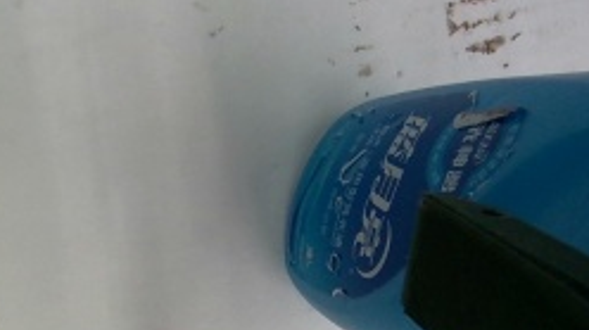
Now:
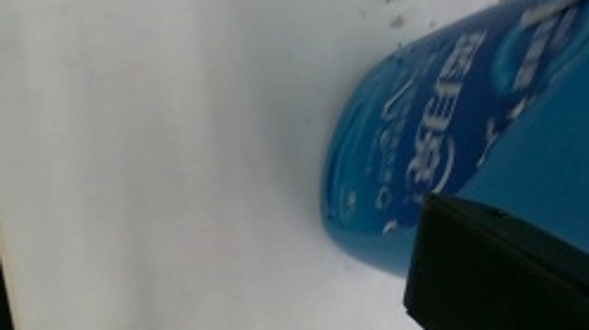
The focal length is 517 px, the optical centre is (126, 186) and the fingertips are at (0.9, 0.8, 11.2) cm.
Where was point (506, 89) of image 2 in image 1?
[436, 188]
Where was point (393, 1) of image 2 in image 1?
[361, 50]
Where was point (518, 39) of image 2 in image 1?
[452, 137]
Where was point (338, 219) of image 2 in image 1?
[298, 268]
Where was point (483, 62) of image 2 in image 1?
[422, 153]
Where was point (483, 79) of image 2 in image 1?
[420, 171]
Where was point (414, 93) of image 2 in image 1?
[366, 163]
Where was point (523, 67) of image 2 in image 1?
[451, 171]
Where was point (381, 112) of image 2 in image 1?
[337, 174]
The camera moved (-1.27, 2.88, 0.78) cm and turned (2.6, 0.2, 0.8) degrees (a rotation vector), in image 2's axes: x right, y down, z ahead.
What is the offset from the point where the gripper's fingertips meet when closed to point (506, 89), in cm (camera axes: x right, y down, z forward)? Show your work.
Match in image 1: (436, 188)
Lens distortion: small
With the camera's turn undone = (436, 188) rotated by (-2.6, -0.2, -0.8) degrees = (434, 207)
Disparity in y = 207 − 89 = 118 px
Pixels from centre = 207 − 186 = 21 px
Depth = (focal length × move down − pixels from centre × move ahead) ÷ disparity = (517 × 2.88 − 21 × 0.78) ÷ 118 = (1488.96 − 16.38) ÷ 118 = 1472.58 ÷ 118 = 12.5 cm
Right of the camera = (x − centre x) × depth ÷ focal length = (506 − 126) × 12.5 ÷ 517 = 9.2 cm
Down from the camera = (y − centre y) × depth ÷ focal length = (89 − 186) × 12.5 ÷ 517 = -2.3 cm
From the fingertips = (right, down, depth) − fingertips = (9.2, -2.3, 12.5) − (0.9, 0.8, 11.2) = (8.3, -3.1, 1.3) cm
Is that point where the fingertips would close? no
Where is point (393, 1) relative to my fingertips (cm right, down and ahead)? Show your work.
Match in image 1: (361, 50)
Lens distortion: small
With the camera's turn undone = (361, 50) rotated by (-2.6, -0.2, -0.8) degrees = (355, 72)
Disparity in y = 72 − 1 = 71 px
Pixels from centre = 72 − 186 = -114 px
Depth = (focal length × move down − pixels from centre × move ahead) ÷ disparity = (517 × 2.88 − (-114) × 0.78) ÷ 71 = (1488.96 − (-88.92)) ÷ 71 = 1577.88 ÷ 71 = 22.2 cm
Right of the camera = (x − centre x) × depth ÷ focal length = (393 − 126) × 22.2 ÷ 517 = 11.5 cm
Down from the camera = (y − centre y) × depth ÷ focal length = (1 − 186) × 22.2 ÷ 517 = -7.9 cm
From the fingertips = (right, down, depth) − fingertips = (11.5, -7.9, 22.2) − (0.9, 0.8, 11.2) = (10.6, -8.7, 11.0) cm
Is that point where the fingertips would close? no
